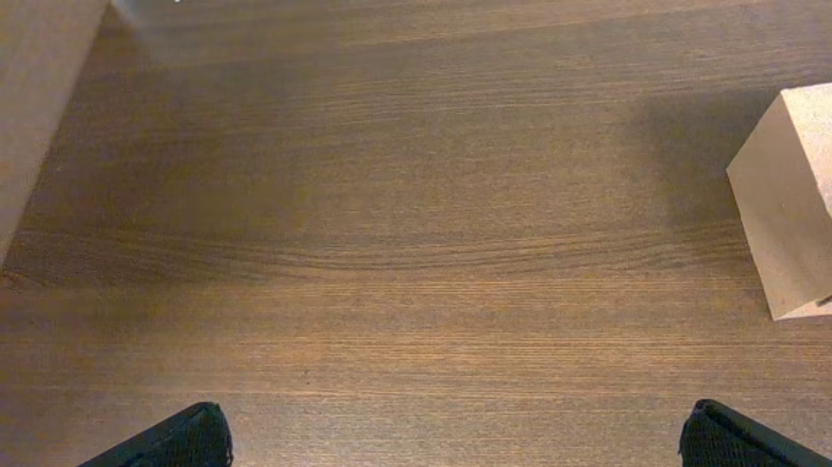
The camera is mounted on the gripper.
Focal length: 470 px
1. What forward distance along the approach axis separates the fingertips from the box at (828,166)? In m, please. Answer in a sentence.
The approach depth from the fingertips to the box at (828,166) is about 0.206 m.
2. Which way should you move, and how far in each direction, so you point directly at the box at (828,166)? In m, please. Answer in a sentence.
The planar move that aligns the end effector with the box at (828,166) is 0.219 m to the right and 0.000 m up.
